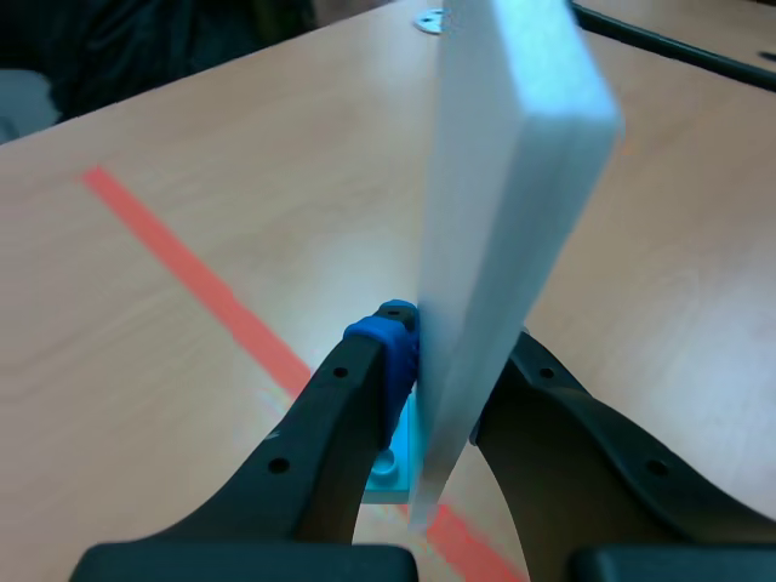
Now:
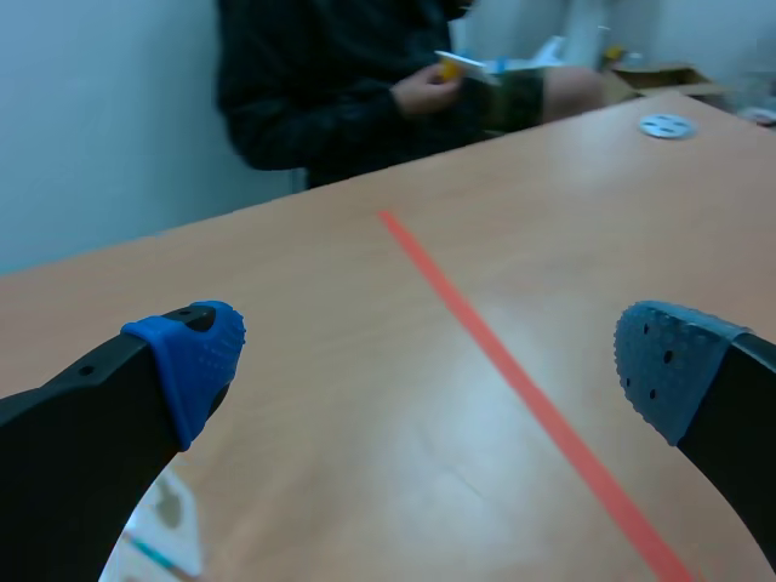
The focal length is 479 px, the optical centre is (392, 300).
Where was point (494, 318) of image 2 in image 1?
[251, 290]
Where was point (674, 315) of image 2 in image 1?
on the gripper
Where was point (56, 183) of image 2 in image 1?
out of view
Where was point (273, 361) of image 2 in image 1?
out of view
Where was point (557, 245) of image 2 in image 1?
[329, 177]
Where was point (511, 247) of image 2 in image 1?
[271, 190]
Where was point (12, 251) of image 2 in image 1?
out of view
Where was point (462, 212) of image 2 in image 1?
[204, 154]
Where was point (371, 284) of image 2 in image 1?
[71, 277]
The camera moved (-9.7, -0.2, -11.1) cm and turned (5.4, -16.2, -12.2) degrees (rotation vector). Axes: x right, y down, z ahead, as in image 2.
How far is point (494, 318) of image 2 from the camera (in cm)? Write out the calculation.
Match in image 1: (251, 290)
Lens distortion: small
Without the rotation = (251, 290) rotated by (-5.4, 16.2, 12.2) degrees = (390, 320)
Disparity in x = 390 - 494 = -104 px
Pixels from centre = 390 - 392 = -2 px
Depth = (focal length * move right - pixels from centre * move ahead) / disparity = (479 * (-9.7) - (-2) * (-11.1)) / (-104) = (-4646.3 - 22.2) / (-104) = -4668.5 / (-104) = 44.9 cm
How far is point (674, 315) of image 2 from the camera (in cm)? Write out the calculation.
Match in image 1: it moves with the camera, so can't triangulate
Depth ~ 8.9 cm
